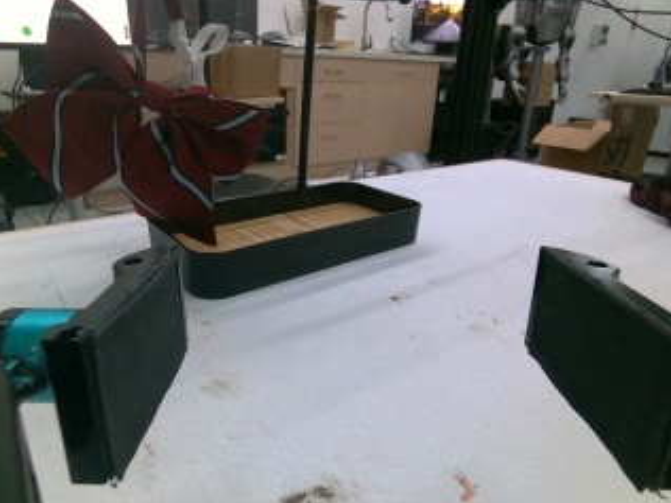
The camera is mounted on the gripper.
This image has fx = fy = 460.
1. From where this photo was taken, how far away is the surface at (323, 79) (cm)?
~284.1 cm
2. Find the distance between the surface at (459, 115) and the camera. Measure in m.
~1.966 m
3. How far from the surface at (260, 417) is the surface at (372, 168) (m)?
~3.266 m
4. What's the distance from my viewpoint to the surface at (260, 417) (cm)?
~18.7 cm
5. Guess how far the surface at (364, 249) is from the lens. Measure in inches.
~13.5 in
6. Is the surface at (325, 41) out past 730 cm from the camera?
nope
